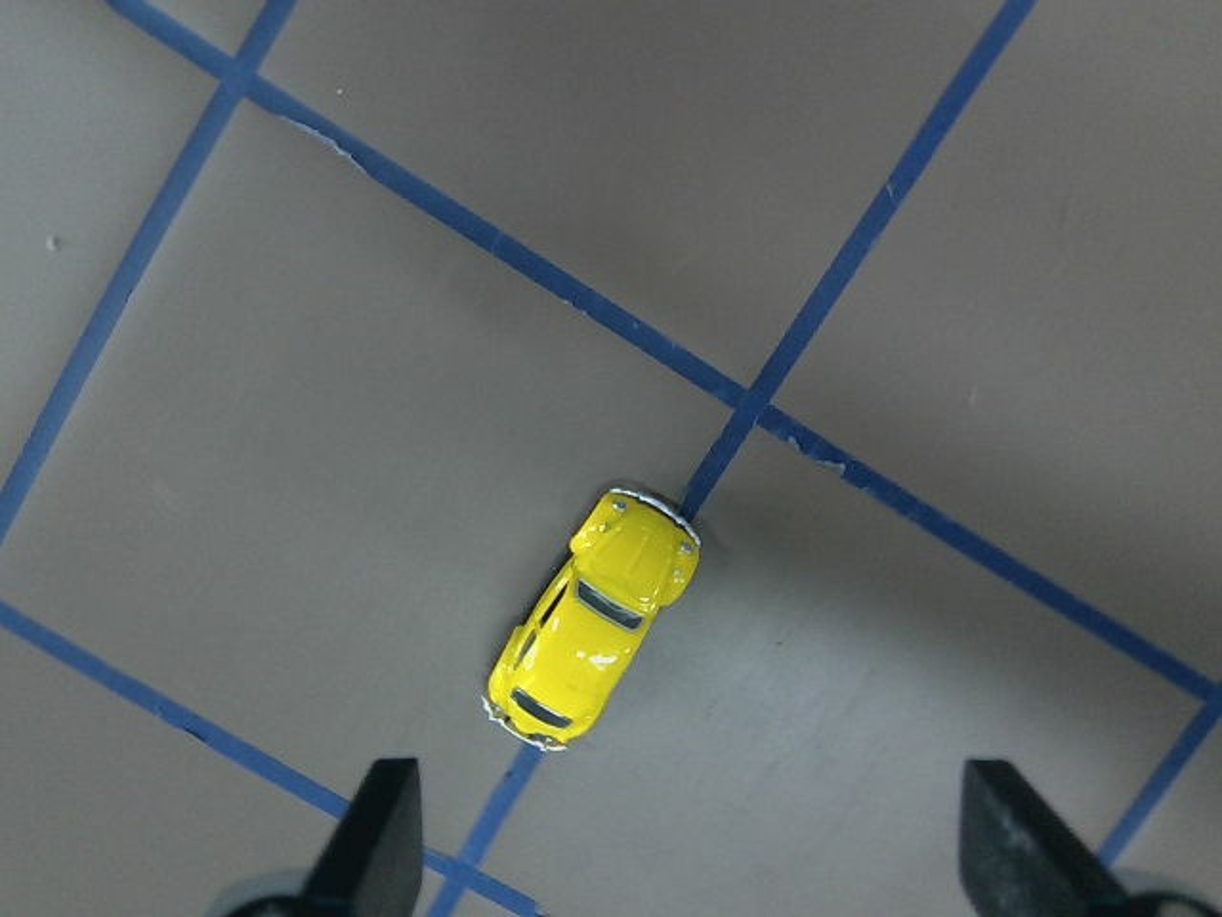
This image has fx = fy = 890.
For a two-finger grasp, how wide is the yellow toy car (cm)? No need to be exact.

4cm

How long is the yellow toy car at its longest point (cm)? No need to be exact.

11cm

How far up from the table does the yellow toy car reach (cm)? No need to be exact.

4cm

